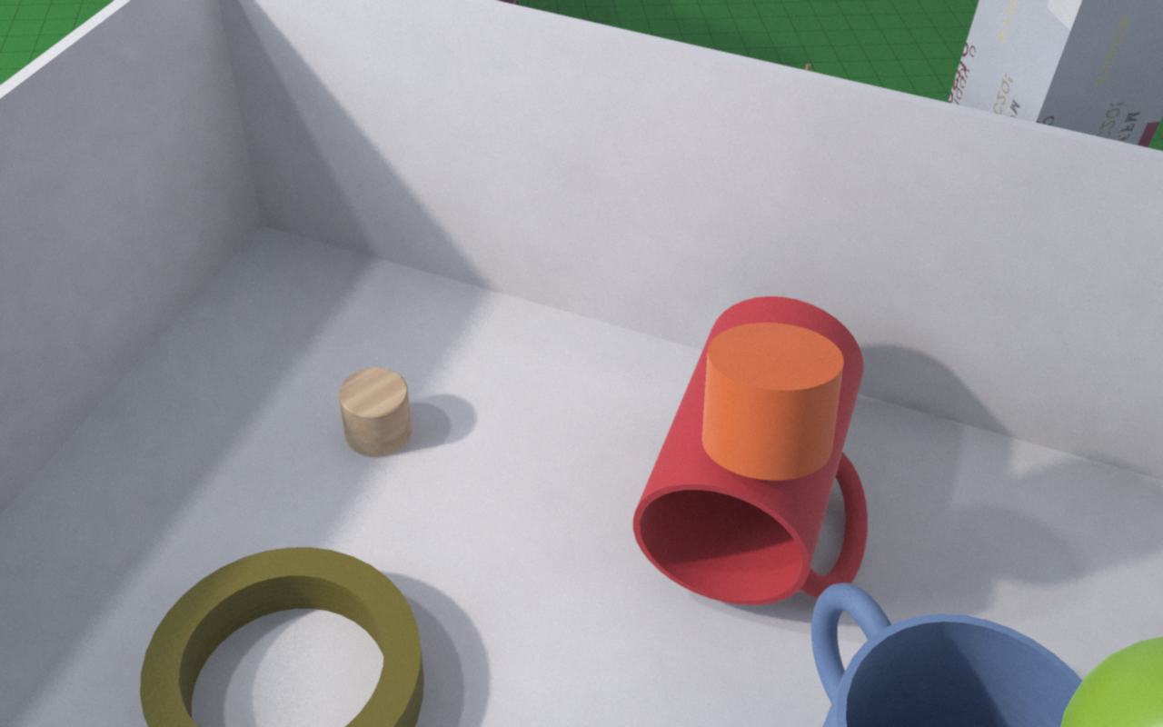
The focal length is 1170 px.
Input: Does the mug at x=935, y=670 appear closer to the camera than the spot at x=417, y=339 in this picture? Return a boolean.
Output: true
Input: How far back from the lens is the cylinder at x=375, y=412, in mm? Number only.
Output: 528
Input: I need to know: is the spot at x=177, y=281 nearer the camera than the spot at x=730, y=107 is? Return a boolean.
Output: false
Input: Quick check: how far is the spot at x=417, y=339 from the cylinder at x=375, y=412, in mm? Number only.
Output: 83
